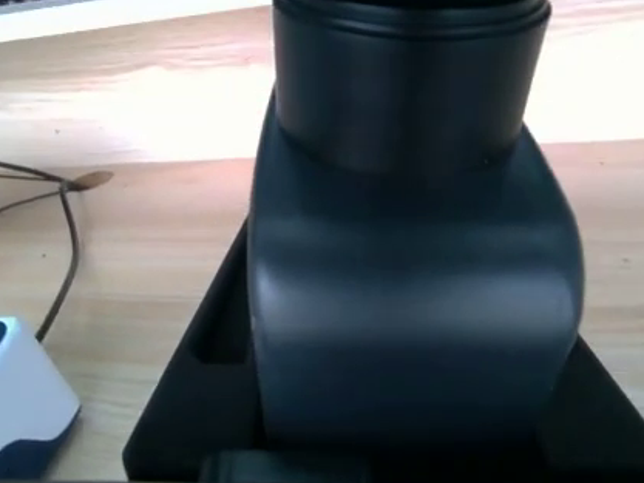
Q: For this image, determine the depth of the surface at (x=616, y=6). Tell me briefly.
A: 341 mm, roughly.
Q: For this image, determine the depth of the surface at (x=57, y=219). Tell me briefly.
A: 476 mm, roughly.
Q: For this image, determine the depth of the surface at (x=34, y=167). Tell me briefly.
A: 581 mm, roughly.
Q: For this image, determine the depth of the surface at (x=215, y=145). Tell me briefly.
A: 514 mm, roughly.
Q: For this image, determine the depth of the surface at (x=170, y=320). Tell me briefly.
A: 332 mm, roughly.
